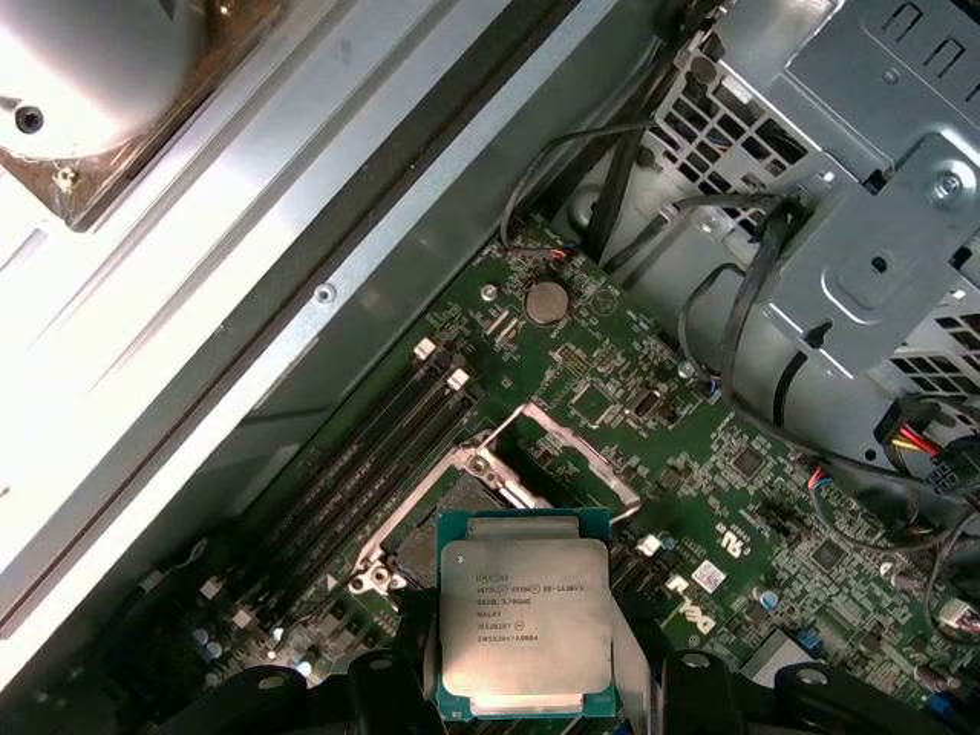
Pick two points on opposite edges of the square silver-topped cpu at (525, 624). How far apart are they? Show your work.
Actual size ≈ 3.7 cm
Edges: (525, 541), (525, 697)
Apparent size = 697 - 541 = 156 px
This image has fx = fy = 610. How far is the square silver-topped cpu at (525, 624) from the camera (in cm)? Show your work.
Depth = focal length × actual size / apparent size = 610 × 3.7 / 156 = 14.5 cm
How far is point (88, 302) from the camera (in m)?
0.308
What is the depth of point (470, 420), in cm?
29.1
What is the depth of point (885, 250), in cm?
20.7
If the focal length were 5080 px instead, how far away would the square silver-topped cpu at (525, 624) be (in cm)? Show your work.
Depth = focal length × actual size / apparent size = 5080 × 3.7 / 156 = 120.5 cm
